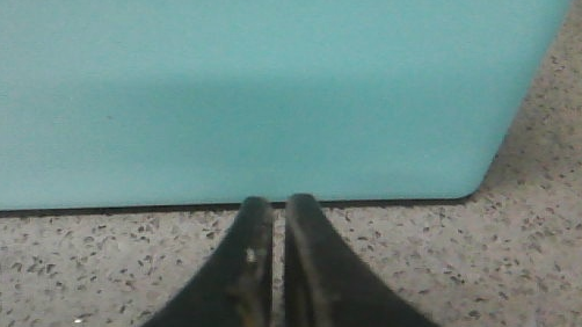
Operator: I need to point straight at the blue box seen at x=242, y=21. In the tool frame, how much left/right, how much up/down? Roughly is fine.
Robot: Left by 1 cm, up by 4 cm
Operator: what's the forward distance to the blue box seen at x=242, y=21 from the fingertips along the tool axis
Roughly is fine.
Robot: About 3 cm
